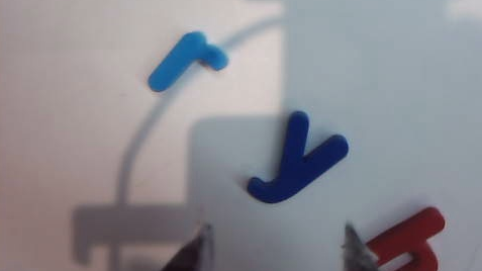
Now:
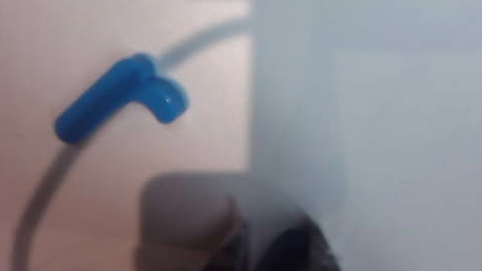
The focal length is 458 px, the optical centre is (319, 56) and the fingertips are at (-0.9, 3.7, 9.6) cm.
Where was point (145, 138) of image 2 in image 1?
[209, 92]
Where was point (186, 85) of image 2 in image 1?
[232, 55]
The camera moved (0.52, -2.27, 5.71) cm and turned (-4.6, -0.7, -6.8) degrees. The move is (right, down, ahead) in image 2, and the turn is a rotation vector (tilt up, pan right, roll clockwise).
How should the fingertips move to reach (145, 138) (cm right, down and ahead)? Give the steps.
In image 1: (209, 92)
Lens distortion: small
Corrected for the turn = (209, 92) rotated by (4.6, 0.7, 6.8) degrees = (214, 42)
Disparity in y = 42 - 138 = -96 px
Pixels from centre = 42 - 56 = -14 px
Depth = (focal length * move down - pixels from centre * move ahead) / disparity = (458 * (-2.27) - (-14) * 5.71) / (-96) = (-1039.66 - (-79.94)) / (-96) = -959.72 / (-96) = 10.0 cm
Right of the camera = (x - centre x) * depth / focal length = (145 - 319) * 10.0 / 458 = -3.8 cm
Down from the camera = (y - centre y) * depth / focal length = (138 - 56) * 10.0 / 458 = 1.8 cm
From the fingertips = (right, down, depth) - fingertips = (-3.8, 1.8, 10.0) - (-0.9, 3.7, 9.6) = (-2.9, -1.9, 0.4) cm
Between the fingers? maybe
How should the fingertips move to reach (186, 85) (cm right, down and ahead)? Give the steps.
In image 1: (232, 55)
Lens distortion: small
Corrected for the turn = (232, 55) rotated by (4.6, 0.7, 6.8) degrees = (240, 8)
Disparity in y = 8 - 85 = -77 px
Pixels from centre = 8 - 56 = -48 px
Depth = (focal length * move down - pixels from centre * move ahead) / disparity = (458 * (-2.27) - (-48) * 5.71) / (-77) = (-1039.66 - (-274.08)) / (-77) = -765.58 / (-77) = 9.9 cm
Right of the camera = (x - centre x) * depth / focal length = (186 - 319) * 9.9 / 458 = -2.9 cm
Down from the camera = (y - centre y) * depth / focal length = (85 - 56) * 9.9 / 458 = 0.6 cm
From the fingertips = (right, down, depth) - fingertips = (-2.9, 0.6, 9.9) - (-0.9, 3.7, 9.6) = (-2.0, -3.1, 0.3) cm
Between the fingers? no
